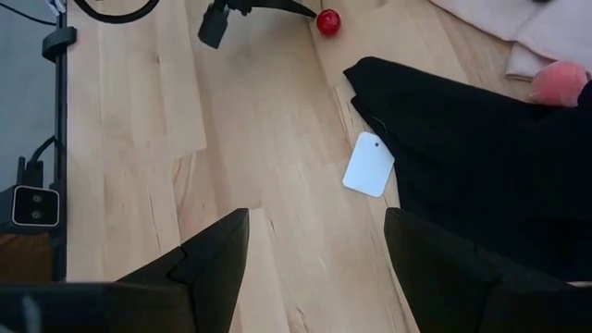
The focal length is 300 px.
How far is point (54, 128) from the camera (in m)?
0.403
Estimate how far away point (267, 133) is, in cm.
30.1
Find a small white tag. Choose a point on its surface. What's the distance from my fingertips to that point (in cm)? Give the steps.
Where the fingertips would meet: pixel (322, 220), depth ≈ 10.9 cm
Small white tag: pixel (369, 165), depth ≈ 26.2 cm
Ahead = object depth - fingertip depth = 26.2 - 10.9 = 15.3 cm
Right of the fingertips ≈ 5.5 cm
Down from the fingertips ≈ -2.2 cm
Total distance = sqrt(ahead^2 + right^2 + down^2) = sqrt(15.3^2 + 5.5^2 + (-2.2)^2) = 16.4 cm
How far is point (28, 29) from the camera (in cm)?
47.9
